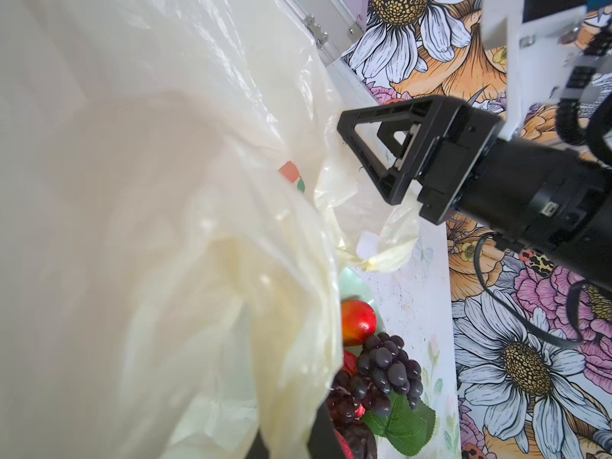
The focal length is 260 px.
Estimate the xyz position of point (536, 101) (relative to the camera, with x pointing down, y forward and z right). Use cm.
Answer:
(-6.9, 15.2, 13.3)

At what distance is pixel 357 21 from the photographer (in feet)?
0.82

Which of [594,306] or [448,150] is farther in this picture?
[594,306]

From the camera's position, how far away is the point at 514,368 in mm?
654

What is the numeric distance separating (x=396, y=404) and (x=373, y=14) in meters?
0.59

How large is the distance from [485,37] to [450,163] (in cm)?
7.2

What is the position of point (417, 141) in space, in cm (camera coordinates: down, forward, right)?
(-4.9, 15.6, 6.6)

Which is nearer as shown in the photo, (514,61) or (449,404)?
(514,61)

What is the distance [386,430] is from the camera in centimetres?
29.0

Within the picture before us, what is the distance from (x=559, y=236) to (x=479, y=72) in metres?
0.58

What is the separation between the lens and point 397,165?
174 mm

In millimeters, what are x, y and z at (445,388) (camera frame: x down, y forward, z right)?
(342, 616, 318)

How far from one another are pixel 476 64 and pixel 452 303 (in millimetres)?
590

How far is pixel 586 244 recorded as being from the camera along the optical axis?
13.9 centimetres

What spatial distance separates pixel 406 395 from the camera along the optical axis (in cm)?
29.1

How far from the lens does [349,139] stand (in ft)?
0.64

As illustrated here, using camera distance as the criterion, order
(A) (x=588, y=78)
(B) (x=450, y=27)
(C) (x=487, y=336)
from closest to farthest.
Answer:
1. (A) (x=588, y=78)
2. (B) (x=450, y=27)
3. (C) (x=487, y=336)

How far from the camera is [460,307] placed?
77.3 centimetres

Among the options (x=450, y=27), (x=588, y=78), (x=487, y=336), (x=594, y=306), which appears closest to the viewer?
(x=588, y=78)

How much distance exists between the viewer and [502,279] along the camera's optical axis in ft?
2.37

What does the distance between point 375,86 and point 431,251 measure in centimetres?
41.6

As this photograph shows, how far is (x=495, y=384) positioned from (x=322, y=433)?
0.82 meters

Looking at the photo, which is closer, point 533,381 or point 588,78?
point 588,78
